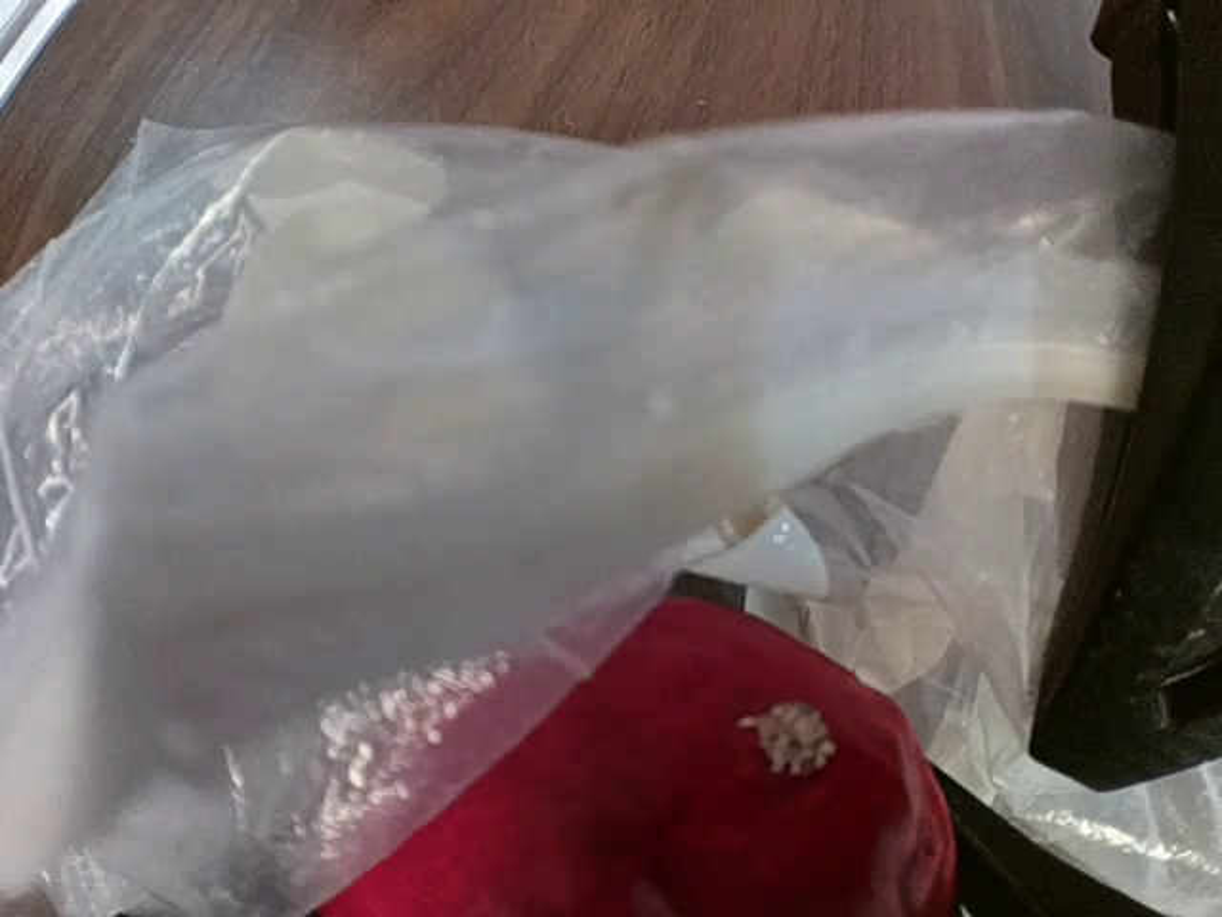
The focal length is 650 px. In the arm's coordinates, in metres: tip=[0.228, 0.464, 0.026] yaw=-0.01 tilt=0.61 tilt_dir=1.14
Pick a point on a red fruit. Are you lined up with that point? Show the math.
Red fruit: pixel (638, 807)
Going straight down, the gripper lands at: (615, 782)
Gap right in the picture: about -0.011 m, after correcting for the viewing angle (in raw pixels, the point is right of the landing spot)
Gap up in the picture: about 0.017 m, after correcting for the viewing angle (in raw pixels, the point is below the landing spot)
Picture right, in the arm's axes = (cos(yaw), sin(yaw)) = (cos(-0.01), sin(-0.01)) = (1.000, -0.010)
Picture up, in the arm's axes = (-sin(yaw), cos(yaw)) = (0.010, 1.000)
Move = gap right * picture right + gap up * picture up = -0.011 * (1.000, -0.010) + 0.017 * (0.010, 1.000) = (-0.011, 0.017) m
New position = tip + move = (0.228, 0.464) + (-0.011, 0.017) = (0.217, 0.481) m
Distance to move = sqrt((-0.011)^2 + 0.017^2) = 0.02025 m
Lined up (within 0.02 m)? 0.02025 >= 0.02, so no
